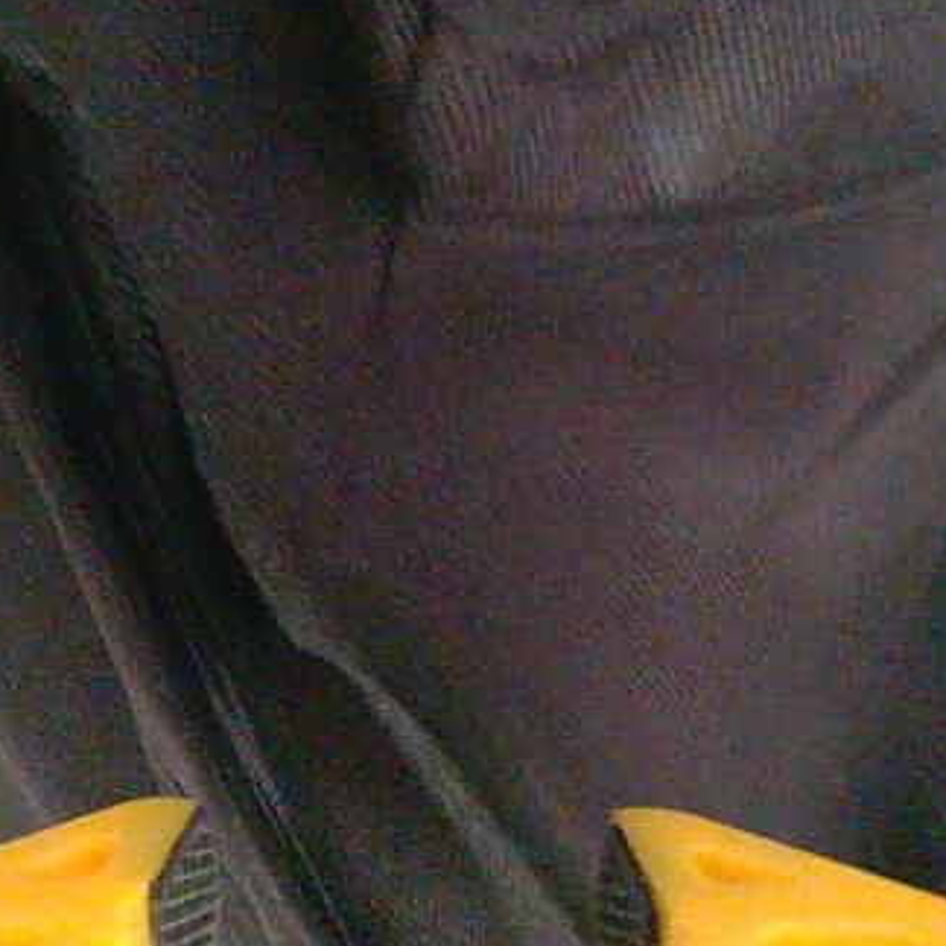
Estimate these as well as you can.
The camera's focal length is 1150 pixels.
### What distance along the pointing axis separates the jaws from the bag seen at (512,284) (centimetres)? Return JSON.
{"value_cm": 4.3}

### Where does the bag sit, left or right, with respect to the gripper? Return JSON.
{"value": "right"}

